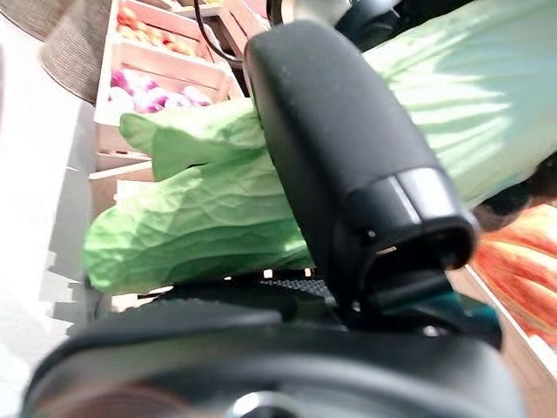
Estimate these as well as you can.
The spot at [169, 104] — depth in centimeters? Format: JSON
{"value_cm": 79}
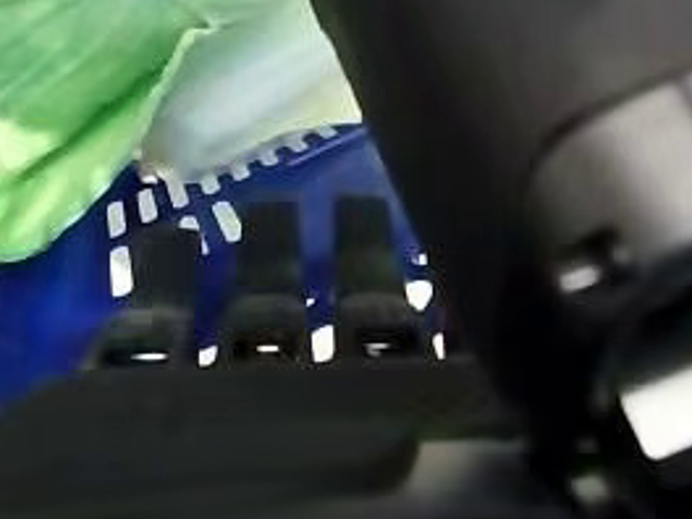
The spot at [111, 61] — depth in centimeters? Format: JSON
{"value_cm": 25}
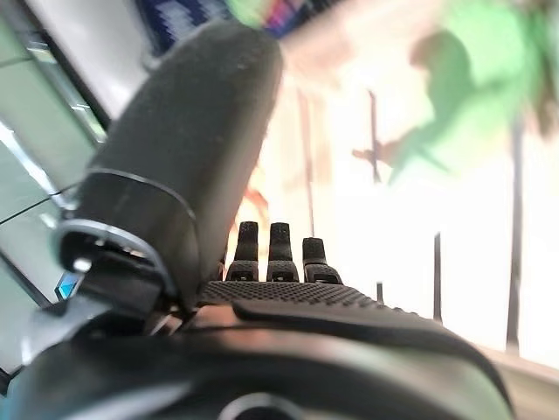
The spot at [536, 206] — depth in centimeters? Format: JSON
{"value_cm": 27}
